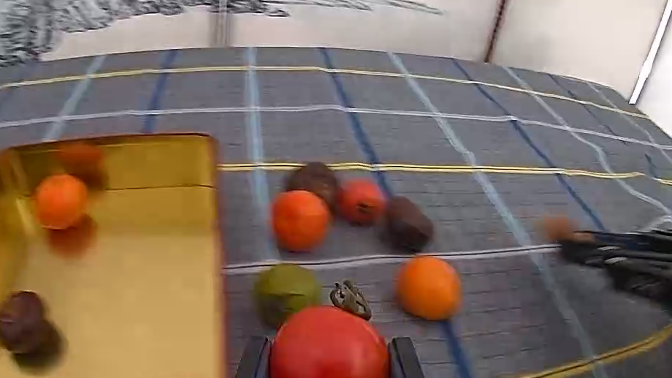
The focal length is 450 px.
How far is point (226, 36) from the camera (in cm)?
68.1
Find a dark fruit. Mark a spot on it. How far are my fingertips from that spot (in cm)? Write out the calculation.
Where the fingertips would meet: at (330, 353), depth ≈ 13.1 cm
Dark fruit: at (408, 229), depth ≈ 30.1 cm
Forward = object depth - fingertip depth = 30.1 - 13.1 = 17.0 cm
Right of the fingertips ≈ 5.2 cm
Down from the fingertips ≈ -4.0 cm
Straight-line distance = sqrt(forward^2 + right^2 + down^2) = sqrt(17.0^2 + 5.2^2 + (-4.0)^2) = 18.2 cm
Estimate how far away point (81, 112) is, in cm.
40.9
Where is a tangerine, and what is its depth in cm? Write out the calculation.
Position in the image: (299, 212)
Edges: (300, 190), (300, 251)
Span in the image = 251 - 190 = 61 px
Real span ≈ 3.9 cm
Distance from the camera = focal length * real span / span in the image = 450 * 3.9 / 61 = 28.8 cm
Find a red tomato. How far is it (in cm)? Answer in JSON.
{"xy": [327, 360], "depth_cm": 10.0}
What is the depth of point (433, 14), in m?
0.710
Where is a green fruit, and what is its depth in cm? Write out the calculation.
Position in the image: (287, 288)
Edges: (257, 308), (313, 273)
Span in the image = sqrt((313 - 257)^2 + (308 - 273)^2) = 66 px
Real span ≈ 3.6 cm
Distance from the camera = focal length * real span / span in the image = 450 * 3.6 / 66 = 24.5 cm
